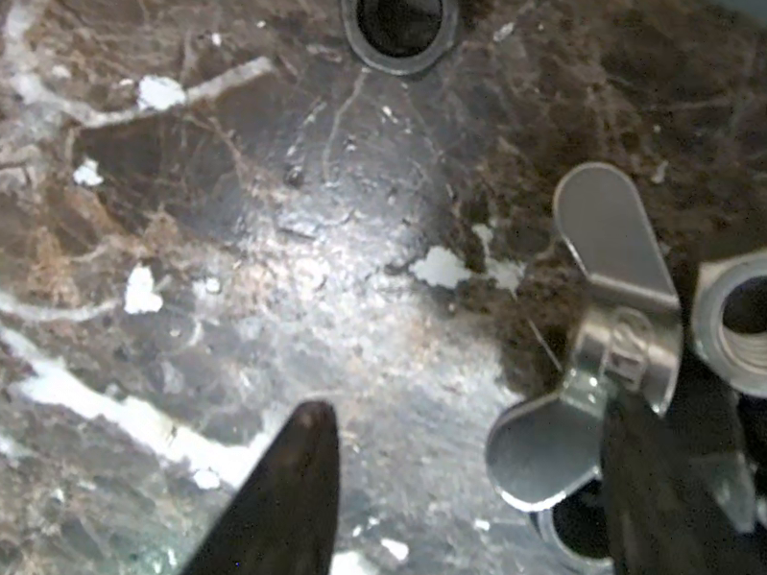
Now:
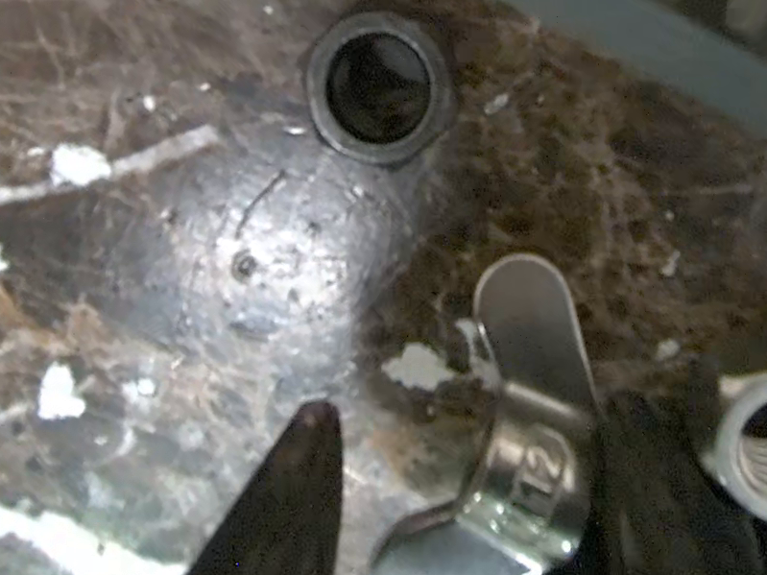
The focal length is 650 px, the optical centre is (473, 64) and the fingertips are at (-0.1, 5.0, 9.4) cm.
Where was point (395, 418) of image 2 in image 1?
[421, 313]
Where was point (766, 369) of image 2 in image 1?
[739, 254]
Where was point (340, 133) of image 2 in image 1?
[368, 50]
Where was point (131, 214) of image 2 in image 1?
[201, 134]
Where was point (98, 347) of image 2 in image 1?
[173, 249]
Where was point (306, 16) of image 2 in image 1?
out of view
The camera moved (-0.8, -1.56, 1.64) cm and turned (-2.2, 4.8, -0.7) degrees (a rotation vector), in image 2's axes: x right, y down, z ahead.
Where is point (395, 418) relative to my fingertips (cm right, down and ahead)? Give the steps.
In image 1: (421, 313)
Lens distortion: small
Corrected for the turn = (421, 313) rotated by (2.2, -4.8, 0.7) degrees = (364, 286)
Parallax in y = 286 - 418 = -132 px
Pixels from centre = 286 - 64 = 222 px
Depth = (focal length × move down - pixels from centre × move ahead) / parallax = (650 × (-1.56) - 222 × 1.64) / (-132) = (-1014 - 364.08) / (-132) = -1378.08 / (-132) = 10.4 cm
Right of the camera ≈ -1.3 cm
Down from the camera ≈ 5.3 cm
From the fingertips = (right, down, depth) - fingertips = (-1.3, 5.3, 10.4) - (-0.1, 5.0, 9.4) = (-1.2, 0.3, 1.0) cm
If I closed now, would that point be between the fingertips? maybe
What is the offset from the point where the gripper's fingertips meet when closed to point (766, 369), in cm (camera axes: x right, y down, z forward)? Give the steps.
In image 1: (739, 254)
Lens distortion: small
Corrected for the turn = (739, 254) rotated by (2.2, -4.8, 0.7) degrees = (673, 225)
Parallax in y = 225 - 369 = -144 px
Pixels from centre = 225 - 64 = 161 px
Depth = (focal length × move down - pixels from centre × move ahead) / parallax = (650 × (-1.56) - 161 × 1.64) / (-144) = (-1014 - 264.04) / (-144) = -1278.04 / (-144) = 8.9 cm
Right of the camera ≈ 4.0 cm
Down from the camera ≈ 3.9 cm
From the fingertips = (right, down, depth) - fingertips = (4.0, 3.9, 8.9) - (-0.1, 5.0, 9.4) = (4.1, -1.1, -0.5) cm
If I closed now, would that point be between the fingertips? maybe
